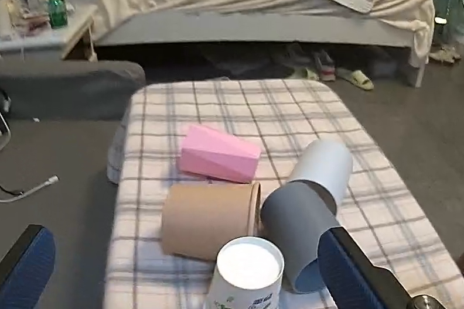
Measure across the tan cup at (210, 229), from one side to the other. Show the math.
True size ≈ 7.4 cm
Opposite edges: (210, 183), (210, 260)
Size in the image = 260 − 183 = 77 px
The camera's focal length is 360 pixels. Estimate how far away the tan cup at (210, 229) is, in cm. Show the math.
Distance from the camera = focal length × true size ÷ size in the image = 360 × 7.4 ÷ 77 = 34.6 cm
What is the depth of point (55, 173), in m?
0.80
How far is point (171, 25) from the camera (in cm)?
164.2
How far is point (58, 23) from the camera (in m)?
1.20
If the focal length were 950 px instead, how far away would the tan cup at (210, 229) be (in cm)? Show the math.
Distance from the camera = focal length × true size ÷ size in the image = 950 × 7.4 ÷ 77 = 91.3 cm
